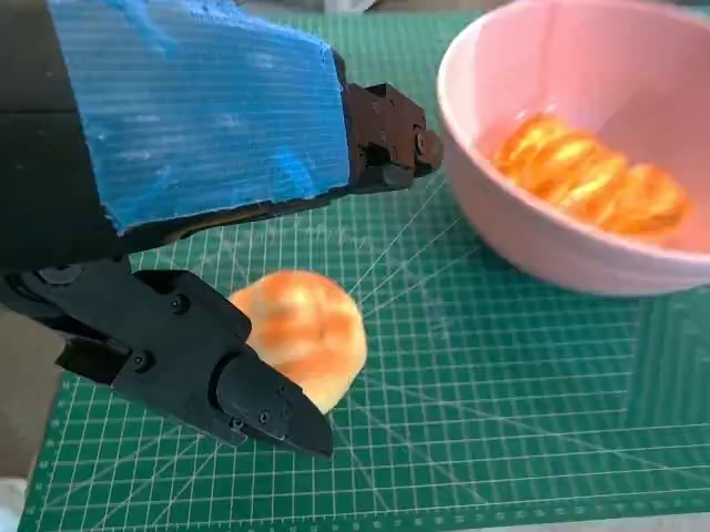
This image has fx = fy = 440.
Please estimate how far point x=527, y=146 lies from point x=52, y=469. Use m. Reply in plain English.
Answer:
As the crow flies, point x=527, y=146 to point x=52, y=469 is 0.301 meters.
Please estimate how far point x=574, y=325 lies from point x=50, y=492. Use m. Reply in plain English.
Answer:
As the crow flies, point x=574, y=325 to point x=50, y=492 is 0.276 meters.
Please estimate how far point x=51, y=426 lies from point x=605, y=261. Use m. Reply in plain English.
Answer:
As the crow flies, point x=51, y=426 to point x=605, y=261 is 0.267 meters.
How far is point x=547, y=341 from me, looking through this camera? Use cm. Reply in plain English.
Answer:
In camera coordinates, point x=547, y=341 has a depth of 23.9 centimeters.
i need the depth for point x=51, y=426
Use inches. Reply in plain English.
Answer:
The camera sees point x=51, y=426 at a depth of 8.3 inches.
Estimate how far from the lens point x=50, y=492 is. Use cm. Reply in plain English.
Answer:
Point x=50, y=492 is at a depth of 19.7 centimeters.
